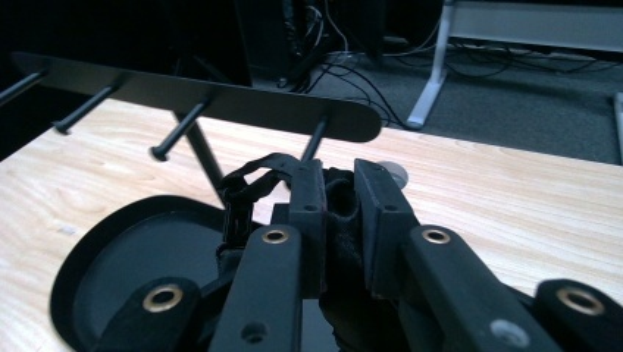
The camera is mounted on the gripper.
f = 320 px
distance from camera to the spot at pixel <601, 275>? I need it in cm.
About 25.4 centimeters.
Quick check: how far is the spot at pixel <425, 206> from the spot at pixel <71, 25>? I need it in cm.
Somewhere around 128.4 centimeters.
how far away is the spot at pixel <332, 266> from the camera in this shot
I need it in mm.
87 millimeters or so.
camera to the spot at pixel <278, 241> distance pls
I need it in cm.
I'd say 7.1 centimeters.
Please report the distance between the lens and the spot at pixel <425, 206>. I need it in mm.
321 millimeters from the camera.
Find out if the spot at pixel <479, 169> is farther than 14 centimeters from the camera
yes
